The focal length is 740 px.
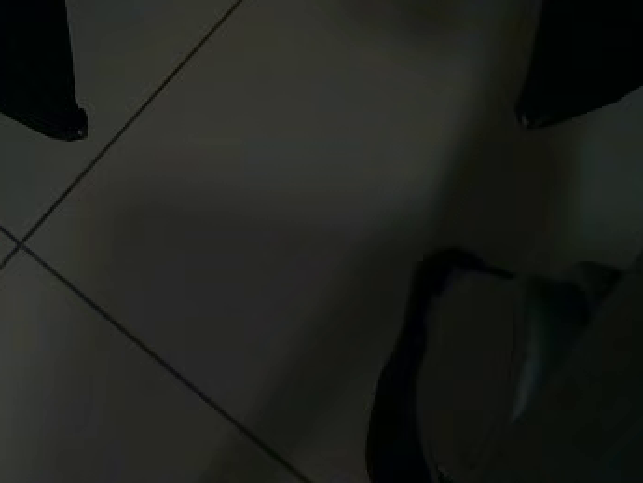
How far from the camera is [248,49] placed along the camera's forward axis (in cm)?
65.1

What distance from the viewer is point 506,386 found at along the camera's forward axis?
221 millimetres

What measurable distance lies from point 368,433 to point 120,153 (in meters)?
0.309

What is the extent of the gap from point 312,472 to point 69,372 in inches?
8.07

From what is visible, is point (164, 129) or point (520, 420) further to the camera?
point (164, 129)

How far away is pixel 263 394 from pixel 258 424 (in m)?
0.023

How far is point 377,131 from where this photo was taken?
0.627 m

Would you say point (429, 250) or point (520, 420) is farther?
point (429, 250)

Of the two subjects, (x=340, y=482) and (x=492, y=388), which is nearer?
(x=492, y=388)

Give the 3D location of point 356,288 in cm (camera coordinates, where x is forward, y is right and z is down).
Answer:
(59.3, 2.7, 3.7)

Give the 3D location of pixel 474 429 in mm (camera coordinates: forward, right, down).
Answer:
(235, 46, 58)

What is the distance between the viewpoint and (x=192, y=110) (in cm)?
63.7

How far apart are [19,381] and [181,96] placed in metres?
0.276

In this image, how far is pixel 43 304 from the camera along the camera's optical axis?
1.944 ft

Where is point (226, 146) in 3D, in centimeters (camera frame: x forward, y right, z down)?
(62.7, -8.2, -8.1)

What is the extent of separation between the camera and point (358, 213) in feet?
1.999

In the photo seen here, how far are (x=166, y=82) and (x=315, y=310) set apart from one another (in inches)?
9.53

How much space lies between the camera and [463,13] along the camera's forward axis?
65.3cm

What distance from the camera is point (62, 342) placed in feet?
1.917

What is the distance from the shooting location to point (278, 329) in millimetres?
587

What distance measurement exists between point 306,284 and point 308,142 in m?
0.121
